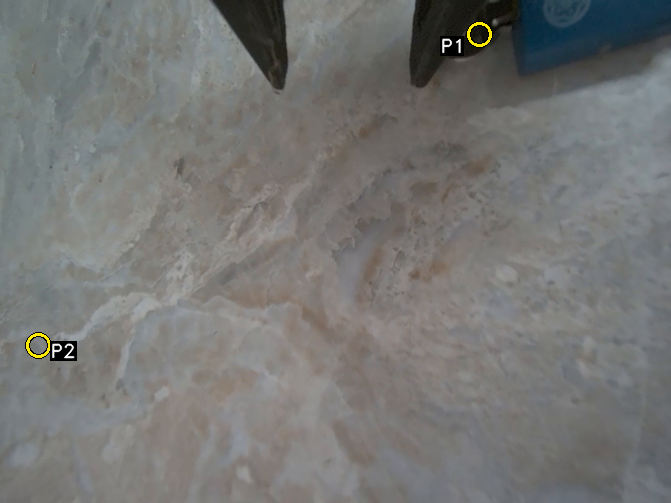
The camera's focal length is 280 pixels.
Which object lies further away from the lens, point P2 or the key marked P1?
point P2
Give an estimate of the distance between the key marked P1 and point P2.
approximately 0.280 metres
